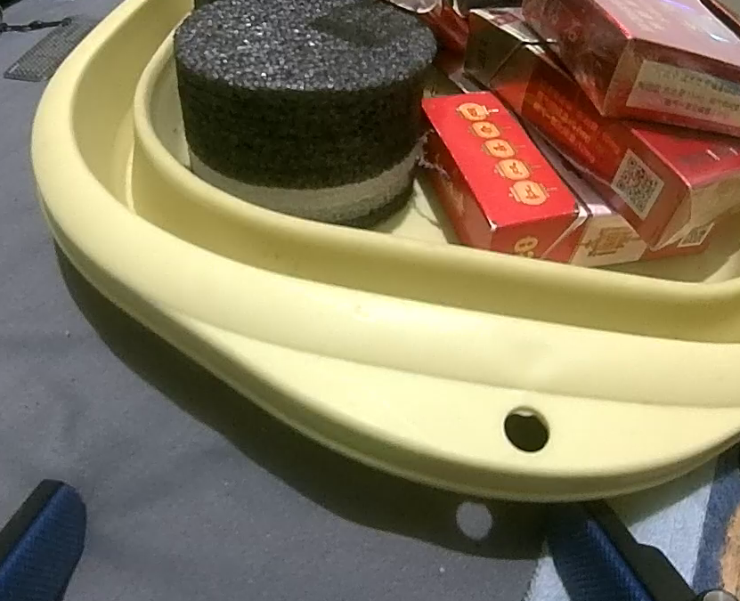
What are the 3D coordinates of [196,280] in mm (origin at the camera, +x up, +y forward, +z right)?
(4, 90, -30)

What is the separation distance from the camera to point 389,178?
0.456 ft

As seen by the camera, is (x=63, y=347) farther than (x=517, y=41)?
No

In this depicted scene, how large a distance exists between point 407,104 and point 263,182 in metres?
0.040

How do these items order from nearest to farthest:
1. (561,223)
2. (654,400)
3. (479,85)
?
1. (654,400)
2. (561,223)
3. (479,85)

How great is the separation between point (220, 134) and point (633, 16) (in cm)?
10.4

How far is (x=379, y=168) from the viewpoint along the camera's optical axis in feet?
0.439

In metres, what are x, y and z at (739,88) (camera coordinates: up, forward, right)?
(0.055, 0.109, 0.096)

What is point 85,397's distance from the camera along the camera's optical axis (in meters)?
0.108

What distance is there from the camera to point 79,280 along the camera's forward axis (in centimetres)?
12.8

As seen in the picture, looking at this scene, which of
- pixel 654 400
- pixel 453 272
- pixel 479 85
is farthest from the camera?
pixel 479 85

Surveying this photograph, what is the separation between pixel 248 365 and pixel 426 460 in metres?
0.031

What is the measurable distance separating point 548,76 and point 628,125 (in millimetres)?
29

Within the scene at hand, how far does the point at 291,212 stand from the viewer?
135 mm

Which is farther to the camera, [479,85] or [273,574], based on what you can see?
[479,85]

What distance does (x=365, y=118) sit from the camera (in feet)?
0.392

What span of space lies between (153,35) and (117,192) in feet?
0.255

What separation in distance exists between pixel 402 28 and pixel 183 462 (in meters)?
0.116

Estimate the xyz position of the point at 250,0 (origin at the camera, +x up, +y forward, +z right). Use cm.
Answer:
(8.3, 13.3, -3.1)

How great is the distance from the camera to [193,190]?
0.369 ft

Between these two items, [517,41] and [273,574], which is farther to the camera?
[517,41]

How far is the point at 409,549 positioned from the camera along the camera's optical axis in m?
0.098

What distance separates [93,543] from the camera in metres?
0.090
